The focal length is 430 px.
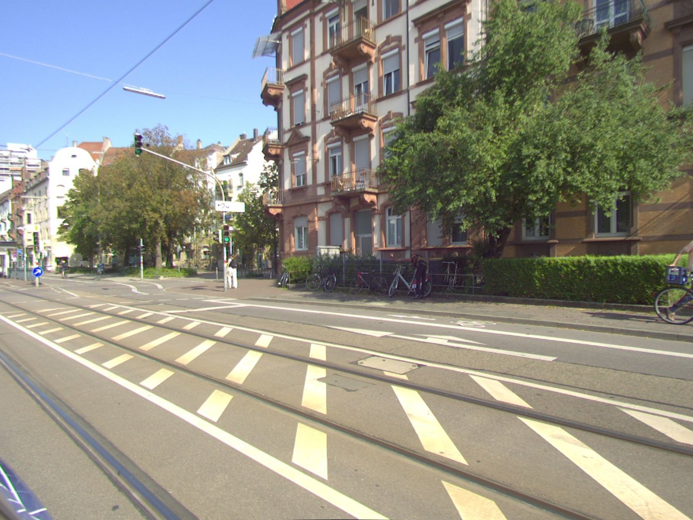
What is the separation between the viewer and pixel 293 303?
14891 mm

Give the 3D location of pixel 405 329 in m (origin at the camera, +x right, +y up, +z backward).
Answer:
(1.22, -1.39, -8.95)

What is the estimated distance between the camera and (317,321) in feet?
33.7

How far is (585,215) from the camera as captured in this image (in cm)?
1516

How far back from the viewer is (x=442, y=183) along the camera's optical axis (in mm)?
12992

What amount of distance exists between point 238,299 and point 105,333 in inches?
342

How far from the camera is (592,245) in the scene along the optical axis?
14980 millimetres

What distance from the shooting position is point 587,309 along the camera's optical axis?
34.4 ft

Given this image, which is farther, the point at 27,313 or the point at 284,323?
the point at 27,313

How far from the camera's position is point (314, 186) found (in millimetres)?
24962

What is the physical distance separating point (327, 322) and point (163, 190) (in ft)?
114

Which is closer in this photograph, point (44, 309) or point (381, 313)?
point (381, 313)

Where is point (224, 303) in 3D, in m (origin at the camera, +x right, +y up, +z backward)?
(-4.46, -1.53, -15.71)

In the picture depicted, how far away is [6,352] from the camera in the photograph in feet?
24.4

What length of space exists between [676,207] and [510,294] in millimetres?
6289

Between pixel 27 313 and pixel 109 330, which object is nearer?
pixel 109 330

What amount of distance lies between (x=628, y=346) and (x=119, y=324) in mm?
10724

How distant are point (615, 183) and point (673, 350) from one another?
14.4 ft

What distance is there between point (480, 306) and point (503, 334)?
369 centimetres

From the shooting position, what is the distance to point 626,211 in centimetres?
1480

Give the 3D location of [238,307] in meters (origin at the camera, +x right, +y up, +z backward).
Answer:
(-3.50, -1.50, -13.90)

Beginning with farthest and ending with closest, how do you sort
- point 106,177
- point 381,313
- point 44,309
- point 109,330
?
point 106,177 > point 44,309 > point 381,313 > point 109,330

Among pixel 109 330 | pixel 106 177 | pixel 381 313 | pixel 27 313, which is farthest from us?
pixel 106 177
